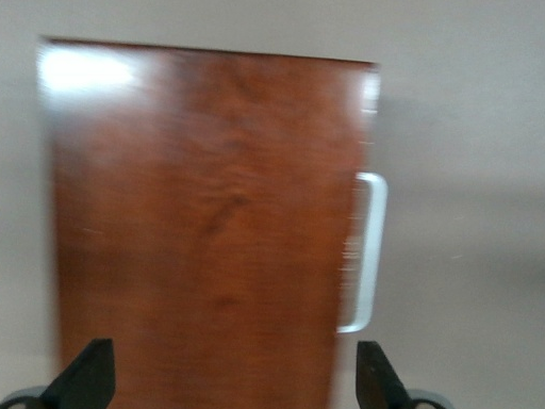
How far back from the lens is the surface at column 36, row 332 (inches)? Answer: 22.9
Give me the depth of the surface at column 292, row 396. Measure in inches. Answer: 14.8
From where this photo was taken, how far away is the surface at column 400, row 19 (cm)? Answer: 52.0
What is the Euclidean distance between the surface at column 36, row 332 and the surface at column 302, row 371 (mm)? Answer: 425
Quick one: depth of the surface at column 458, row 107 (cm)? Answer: 54.5
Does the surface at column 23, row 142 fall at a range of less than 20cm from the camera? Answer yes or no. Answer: no
